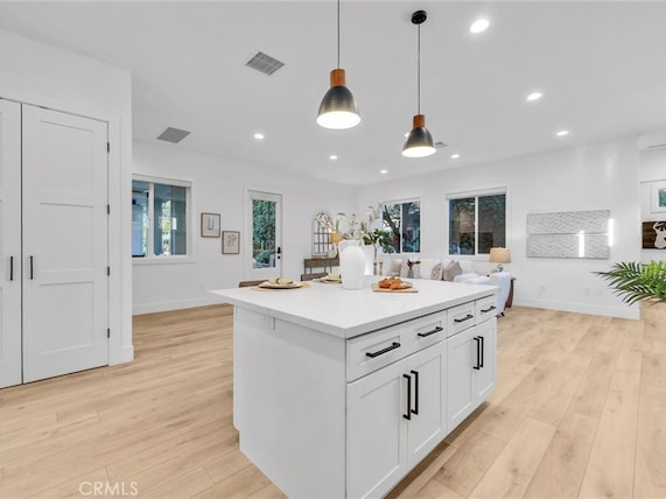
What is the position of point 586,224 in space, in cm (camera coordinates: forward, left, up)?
(529, -424, 42)

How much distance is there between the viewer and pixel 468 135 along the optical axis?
4839mm

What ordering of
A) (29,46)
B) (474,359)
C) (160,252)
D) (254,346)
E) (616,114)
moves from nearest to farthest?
(254,346) → (474,359) → (29,46) → (616,114) → (160,252)

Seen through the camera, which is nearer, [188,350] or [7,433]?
[7,433]

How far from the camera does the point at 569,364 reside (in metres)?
3.07

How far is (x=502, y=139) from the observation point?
4.99 metres

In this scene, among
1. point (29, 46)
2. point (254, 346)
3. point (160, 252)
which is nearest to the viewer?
point (254, 346)

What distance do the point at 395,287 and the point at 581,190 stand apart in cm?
525

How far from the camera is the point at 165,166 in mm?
5319

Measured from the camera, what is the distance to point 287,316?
1.31 metres

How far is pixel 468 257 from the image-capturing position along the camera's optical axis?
6.73 m

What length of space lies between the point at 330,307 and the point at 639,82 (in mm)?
4186

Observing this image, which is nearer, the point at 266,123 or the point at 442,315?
the point at 442,315

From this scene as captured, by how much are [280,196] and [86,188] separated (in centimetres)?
441

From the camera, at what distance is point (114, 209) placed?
2.92 metres

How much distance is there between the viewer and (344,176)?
7.67m

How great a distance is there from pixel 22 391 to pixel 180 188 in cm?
398

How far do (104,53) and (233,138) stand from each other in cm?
222

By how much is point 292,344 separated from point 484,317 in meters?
1.40

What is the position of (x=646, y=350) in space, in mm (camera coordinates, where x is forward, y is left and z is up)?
(3473, -3437, -1108)

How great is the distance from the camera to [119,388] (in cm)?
246

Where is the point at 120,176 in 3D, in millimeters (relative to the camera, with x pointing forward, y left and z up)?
(2954, 2052, 702)

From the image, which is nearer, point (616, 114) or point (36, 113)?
point (36, 113)
